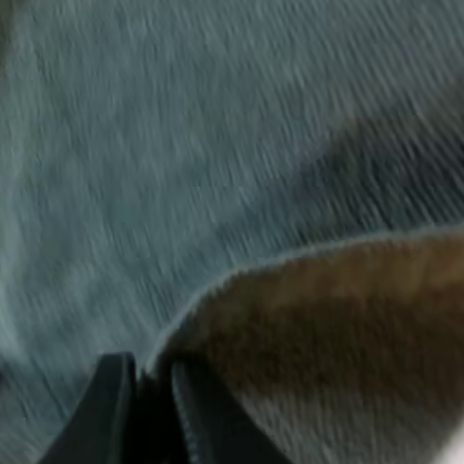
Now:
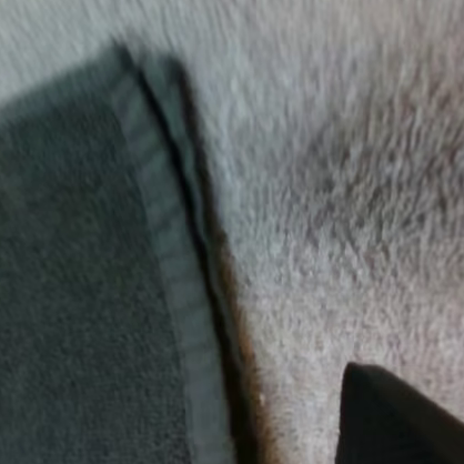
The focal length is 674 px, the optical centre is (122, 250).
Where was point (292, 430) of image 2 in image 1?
out of view
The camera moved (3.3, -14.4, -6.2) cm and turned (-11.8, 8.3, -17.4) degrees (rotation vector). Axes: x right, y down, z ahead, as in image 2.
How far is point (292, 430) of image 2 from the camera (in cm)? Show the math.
Match in image 1: out of view, so can't triangulate
Estimated depth ≈ 16.7 cm
